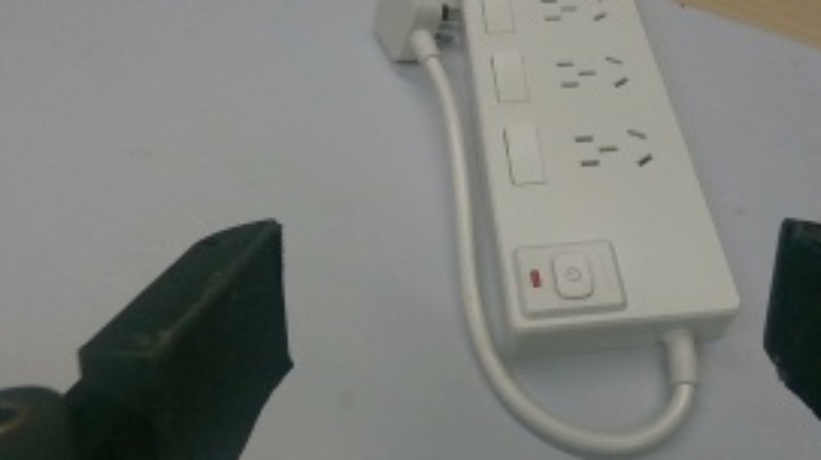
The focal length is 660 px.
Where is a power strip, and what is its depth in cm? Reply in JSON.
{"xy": [610, 270], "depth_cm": 24.3}
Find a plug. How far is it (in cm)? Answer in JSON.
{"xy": [410, 10], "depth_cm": 31.0}
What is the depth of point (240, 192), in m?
0.291
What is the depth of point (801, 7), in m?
0.401
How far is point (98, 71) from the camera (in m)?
0.330
